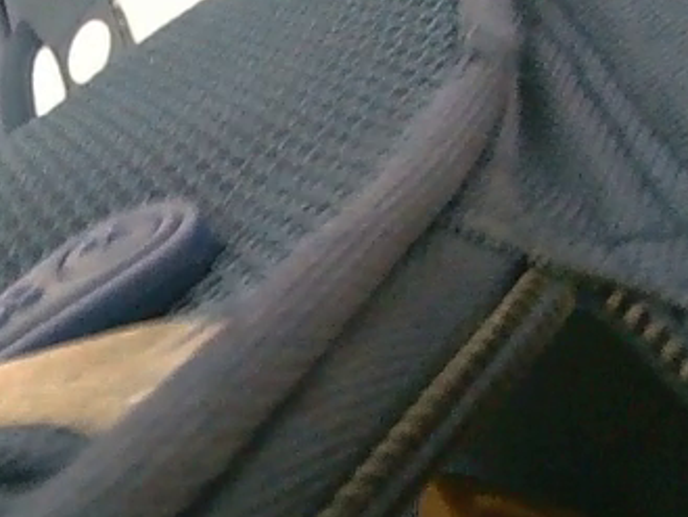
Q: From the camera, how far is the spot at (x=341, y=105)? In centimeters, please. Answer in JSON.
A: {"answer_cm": 8.0}
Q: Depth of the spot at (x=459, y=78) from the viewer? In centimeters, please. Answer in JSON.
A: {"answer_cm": 7.6}
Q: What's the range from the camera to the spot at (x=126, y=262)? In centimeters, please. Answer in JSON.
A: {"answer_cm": 7.0}
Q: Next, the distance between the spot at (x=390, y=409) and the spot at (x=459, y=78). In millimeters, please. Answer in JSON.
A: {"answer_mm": 31}
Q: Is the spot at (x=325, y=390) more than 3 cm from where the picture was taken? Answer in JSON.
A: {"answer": true}
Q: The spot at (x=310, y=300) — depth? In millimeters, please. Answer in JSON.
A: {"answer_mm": 62}
